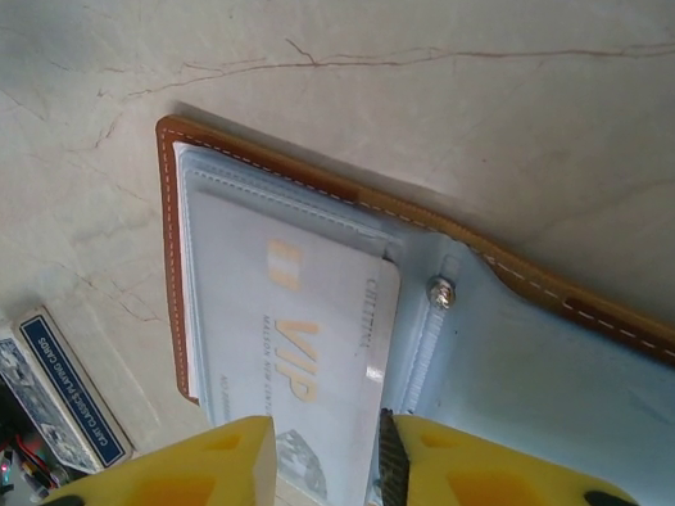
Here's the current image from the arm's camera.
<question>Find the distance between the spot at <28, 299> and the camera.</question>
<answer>About 25.0 centimeters.</answer>
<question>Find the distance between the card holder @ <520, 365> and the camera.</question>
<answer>About 9.4 centimeters.</answer>
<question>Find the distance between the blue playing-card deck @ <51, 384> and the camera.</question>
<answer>About 23.9 centimeters.</answer>
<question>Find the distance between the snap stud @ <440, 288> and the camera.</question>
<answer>About 9.4 centimeters.</answer>
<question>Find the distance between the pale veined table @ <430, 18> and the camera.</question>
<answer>About 8.1 centimeters.</answer>
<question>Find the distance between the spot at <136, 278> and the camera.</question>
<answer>About 17.6 centimeters.</answer>
